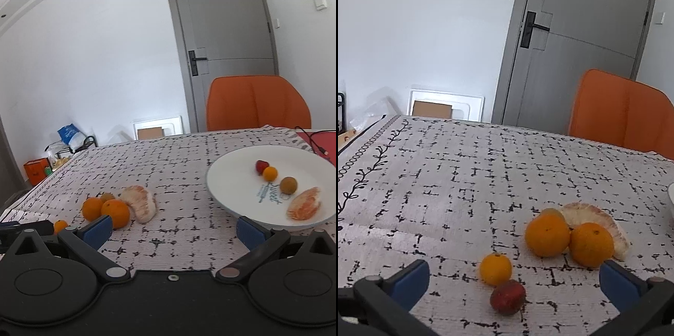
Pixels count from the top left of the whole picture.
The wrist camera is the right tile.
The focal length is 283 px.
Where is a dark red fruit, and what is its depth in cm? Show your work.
Position in the image: (507, 296)
Opposite edges: (493, 310), (523, 286)
Apparent size = √((523 − 493)² + (310 − 286)²) = 38 px
Actual size ≈ 2.6 cm
Depth = focal length × actual size / apparent size = 283 × 2.6 / 38 = 19.4 cm
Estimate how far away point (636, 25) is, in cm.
147.5
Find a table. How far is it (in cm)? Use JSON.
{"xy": [450, 185], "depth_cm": 31.2}
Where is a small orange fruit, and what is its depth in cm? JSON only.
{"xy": [496, 269], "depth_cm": 20.2}
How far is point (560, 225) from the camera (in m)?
0.242
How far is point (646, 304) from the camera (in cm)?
7.7
